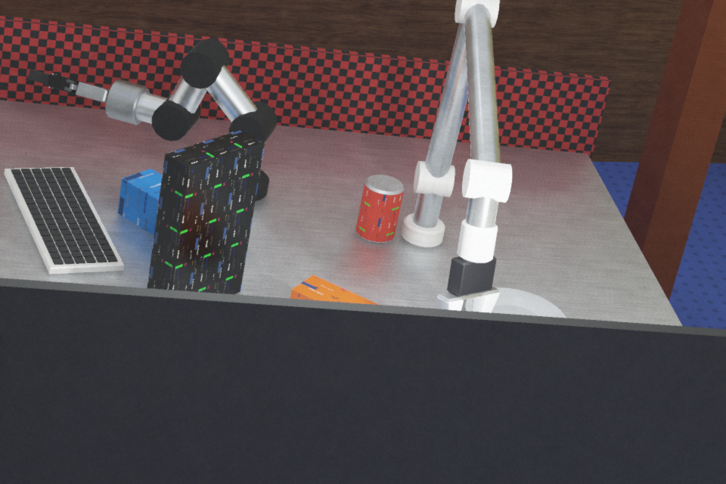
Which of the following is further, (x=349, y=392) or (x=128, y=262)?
(x=128, y=262)

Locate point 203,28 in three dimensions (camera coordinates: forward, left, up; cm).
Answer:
(539.9, 47.3, 63.5)

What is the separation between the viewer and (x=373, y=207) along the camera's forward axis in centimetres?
334.1

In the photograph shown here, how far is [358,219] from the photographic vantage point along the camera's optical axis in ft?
11.102

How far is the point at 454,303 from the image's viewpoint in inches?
111.74

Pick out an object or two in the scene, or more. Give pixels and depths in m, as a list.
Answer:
- can [380,209]: 3.339 m

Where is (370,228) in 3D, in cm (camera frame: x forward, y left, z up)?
(336.2, -1.3, 2.4)

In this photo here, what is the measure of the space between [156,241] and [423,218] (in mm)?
609

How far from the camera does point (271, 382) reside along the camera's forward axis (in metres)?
2.469

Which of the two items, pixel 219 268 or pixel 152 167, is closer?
pixel 219 268

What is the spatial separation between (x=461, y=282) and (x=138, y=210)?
2.351ft

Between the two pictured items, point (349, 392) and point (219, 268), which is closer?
point (349, 392)

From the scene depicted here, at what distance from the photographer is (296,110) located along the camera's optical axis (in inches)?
147.12

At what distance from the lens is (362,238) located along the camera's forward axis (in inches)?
133.14

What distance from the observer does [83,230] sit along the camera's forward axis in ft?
10.492

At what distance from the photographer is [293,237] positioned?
131.56 inches

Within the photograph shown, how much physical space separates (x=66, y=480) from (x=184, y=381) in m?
0.225

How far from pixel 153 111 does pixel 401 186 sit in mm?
484
